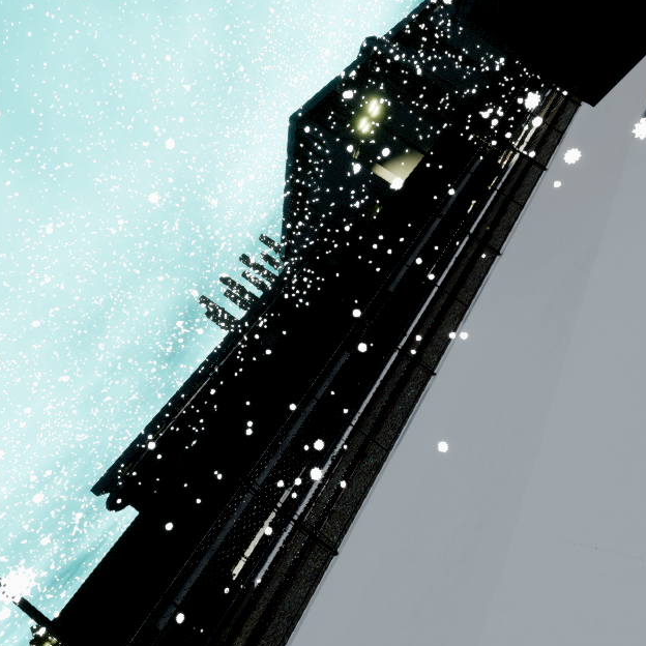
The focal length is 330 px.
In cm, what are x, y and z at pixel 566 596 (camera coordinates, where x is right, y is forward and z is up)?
(153, 208, -171)

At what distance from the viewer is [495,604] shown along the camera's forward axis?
8.18 feet

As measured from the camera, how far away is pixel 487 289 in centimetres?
822

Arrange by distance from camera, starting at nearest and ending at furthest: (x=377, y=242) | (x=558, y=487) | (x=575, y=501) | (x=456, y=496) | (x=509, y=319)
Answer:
(x=575, y=501) → (x=558, y=487) → (x=456, y=496) → (x=509, y=319) → (x=377, y=242)

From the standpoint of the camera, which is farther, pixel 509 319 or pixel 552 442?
pixel 509 319

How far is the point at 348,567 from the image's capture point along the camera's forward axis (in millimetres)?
5442

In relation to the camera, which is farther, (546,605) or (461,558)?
(461,558)

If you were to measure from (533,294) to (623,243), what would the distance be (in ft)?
6.80

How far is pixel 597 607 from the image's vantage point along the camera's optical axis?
1909 millimetres

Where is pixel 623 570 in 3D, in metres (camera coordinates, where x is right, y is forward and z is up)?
(1.72, 1.90, -1.42)

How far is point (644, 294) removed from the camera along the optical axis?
10.2 ft

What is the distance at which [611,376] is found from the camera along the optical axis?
286cm

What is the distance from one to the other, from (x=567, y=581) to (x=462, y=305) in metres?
7.47

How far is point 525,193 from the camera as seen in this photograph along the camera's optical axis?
1074 centimetres

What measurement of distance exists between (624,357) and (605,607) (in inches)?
75.6

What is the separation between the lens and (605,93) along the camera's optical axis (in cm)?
535

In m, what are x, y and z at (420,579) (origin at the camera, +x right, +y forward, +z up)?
(1.17, 3.97, -3.04)

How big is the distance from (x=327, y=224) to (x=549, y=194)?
27.7 m

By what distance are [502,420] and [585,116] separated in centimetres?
1172

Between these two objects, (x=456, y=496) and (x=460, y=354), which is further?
(x=460, y=354)

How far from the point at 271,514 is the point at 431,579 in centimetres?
1513

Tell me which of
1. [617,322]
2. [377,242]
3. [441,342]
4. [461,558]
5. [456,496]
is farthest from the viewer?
[377,242]

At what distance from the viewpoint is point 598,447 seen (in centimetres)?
253
